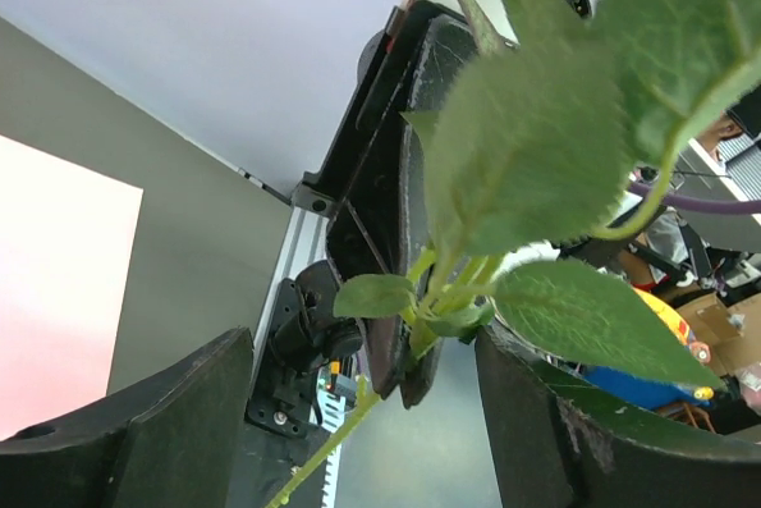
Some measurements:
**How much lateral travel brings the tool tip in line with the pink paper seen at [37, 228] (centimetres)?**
left 30.4

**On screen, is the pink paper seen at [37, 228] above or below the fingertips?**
above

